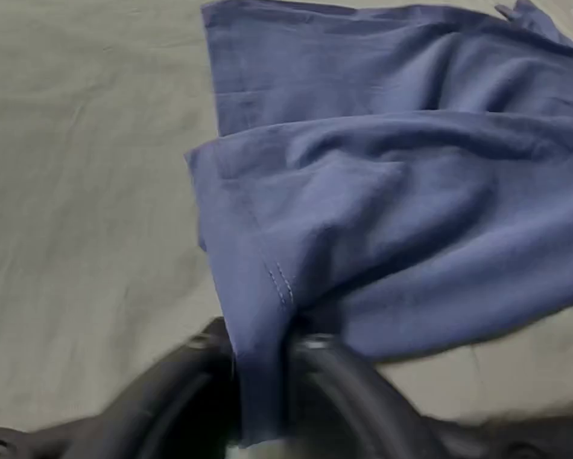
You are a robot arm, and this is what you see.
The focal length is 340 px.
- I want to know how far the spot at pixel (34, 290) is from the camera. [cm] Leave out the unit.
= 12.4
- Quick one: the spot at pixel (202, 55) or the spot at pixel (459, 244), which is farther out from the camera?
= spot at pixel (202, 55)
- whats closer to the camera the spot at pixel (288, 156) or the spot at pixel (81, 344)
= spot at pixel (81, 344)
- What's the 3D distance the spot at pixel (202, 55) to the spot at pixel (202, 276)? [cm] Leave out the unit.
= 17.7
- How far is the spot at pixel (288, 156) from the spot at pixel (81, 344)? [cm] Leave out the unit.
= 12.4
